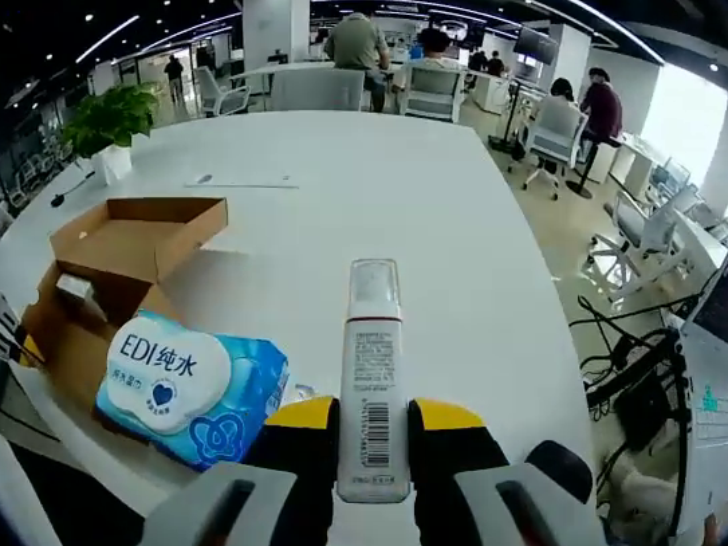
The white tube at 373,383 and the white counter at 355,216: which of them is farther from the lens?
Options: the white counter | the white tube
the white counter
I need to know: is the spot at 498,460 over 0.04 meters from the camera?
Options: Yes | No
Yes
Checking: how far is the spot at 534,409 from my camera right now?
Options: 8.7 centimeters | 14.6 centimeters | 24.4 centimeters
24.4 centimeters
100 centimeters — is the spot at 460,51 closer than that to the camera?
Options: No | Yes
No
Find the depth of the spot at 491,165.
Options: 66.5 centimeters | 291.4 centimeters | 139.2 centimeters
66.5 centimeters
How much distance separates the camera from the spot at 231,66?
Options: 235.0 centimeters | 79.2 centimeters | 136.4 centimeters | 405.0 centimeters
405.0 centimeters
